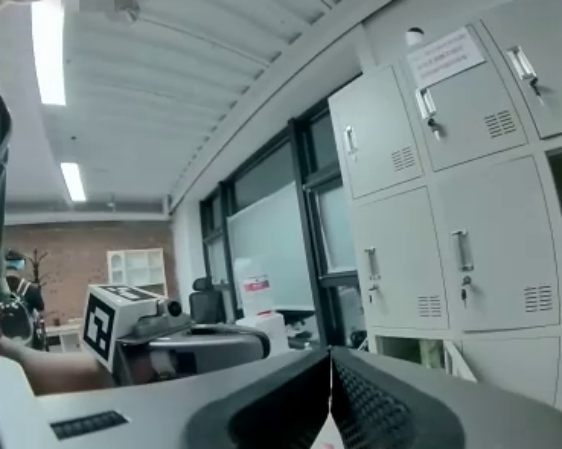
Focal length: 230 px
Input: depth check: the spot at <163, 306> vs the spot at <375, 26>, which is farther
Reply in plain English.
Output: The spot at <375, 26> is the farther one.
Input: For the spot at <256, 226> and the spot at <500, 191>, how much farther from the camera is the first, in centimeters? Reply in plain English.
Output: 234.4 centimeters.
Input: What's the distance to the spot at <474, 184> from the camera position, in centimeters? Reply in plain English.
Output: The camera is 44.8 centimeters from the spot at <474, 184>.
Input: Which has the larger distance to the camera, the spot at <323, 192> or the spot at <258, 200>? Reply in plain English.
Output: The spot at <258, 200>.
Input: Distance from the spot at <163, 306> to the spot at <375, 26>, in centimeters? Reply in plain English.
Output: The distance is about 175.9 centimeters.
